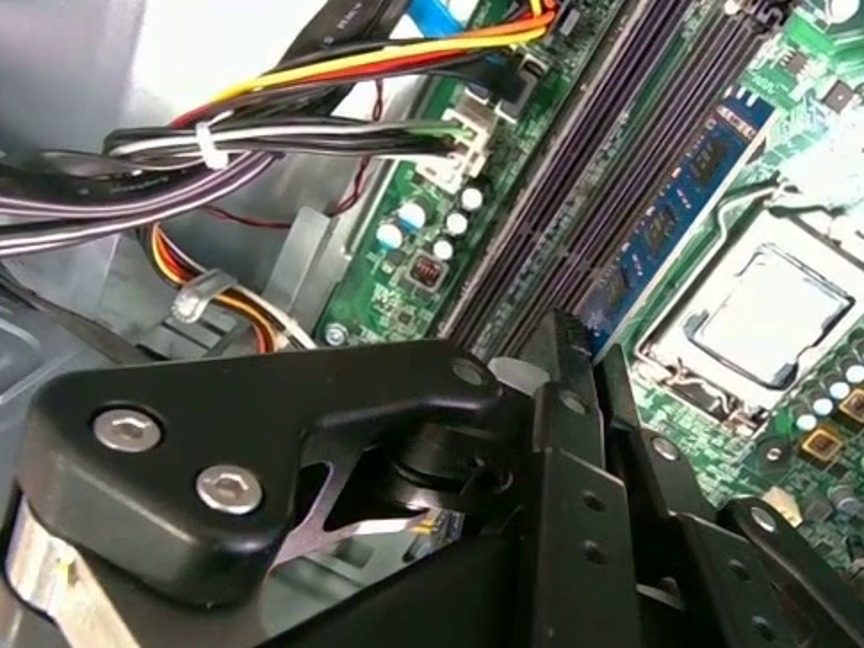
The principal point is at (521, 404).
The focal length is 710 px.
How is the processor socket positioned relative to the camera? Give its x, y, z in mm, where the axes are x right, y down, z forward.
[77, -33, 211]
